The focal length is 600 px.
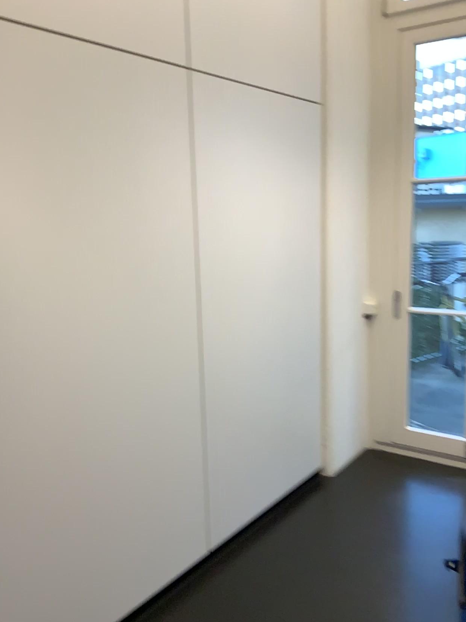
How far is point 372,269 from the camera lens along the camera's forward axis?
371cm

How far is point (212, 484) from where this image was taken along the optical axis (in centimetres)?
275

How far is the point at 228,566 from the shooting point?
2692 millimetres

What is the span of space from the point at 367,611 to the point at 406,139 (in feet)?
8.52

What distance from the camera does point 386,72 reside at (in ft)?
11.7

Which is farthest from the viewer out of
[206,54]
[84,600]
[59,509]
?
[206,54]

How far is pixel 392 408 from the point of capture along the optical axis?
388 cm

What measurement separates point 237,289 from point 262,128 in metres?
0.78

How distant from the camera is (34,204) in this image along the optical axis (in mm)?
1844

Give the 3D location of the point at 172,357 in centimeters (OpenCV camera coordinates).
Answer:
(-25, 19, 247)

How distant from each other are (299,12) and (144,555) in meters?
2.68

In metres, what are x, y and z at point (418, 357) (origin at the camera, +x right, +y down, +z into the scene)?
(1.31, 0.33, 4.26)

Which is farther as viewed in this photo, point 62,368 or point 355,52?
point 355,52

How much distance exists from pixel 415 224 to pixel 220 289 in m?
2.37

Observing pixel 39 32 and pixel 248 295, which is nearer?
pixel 39 32

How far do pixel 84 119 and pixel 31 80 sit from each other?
0.74ft

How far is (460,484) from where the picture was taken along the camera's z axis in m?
3.46

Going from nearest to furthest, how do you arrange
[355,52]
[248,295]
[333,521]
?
[248,295], [333,521], [355,52]

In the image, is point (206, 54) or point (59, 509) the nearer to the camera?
point (59, 509)

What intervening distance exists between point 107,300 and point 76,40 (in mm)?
856

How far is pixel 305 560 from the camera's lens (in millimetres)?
2730

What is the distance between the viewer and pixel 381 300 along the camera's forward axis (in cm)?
374

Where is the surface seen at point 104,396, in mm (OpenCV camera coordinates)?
(-464, 311, 2163)
